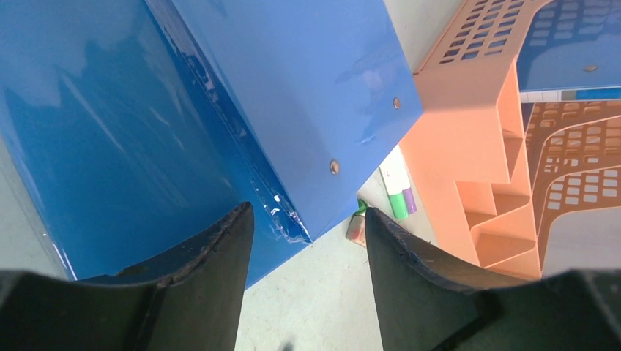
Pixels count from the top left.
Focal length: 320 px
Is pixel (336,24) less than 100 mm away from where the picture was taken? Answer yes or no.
No.
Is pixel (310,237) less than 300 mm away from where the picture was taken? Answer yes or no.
Yes.
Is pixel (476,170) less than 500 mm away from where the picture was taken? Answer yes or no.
Yes.
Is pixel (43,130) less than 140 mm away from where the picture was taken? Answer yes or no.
Yes.
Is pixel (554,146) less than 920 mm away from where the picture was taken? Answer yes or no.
Yes.
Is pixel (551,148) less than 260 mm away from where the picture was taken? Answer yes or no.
No.
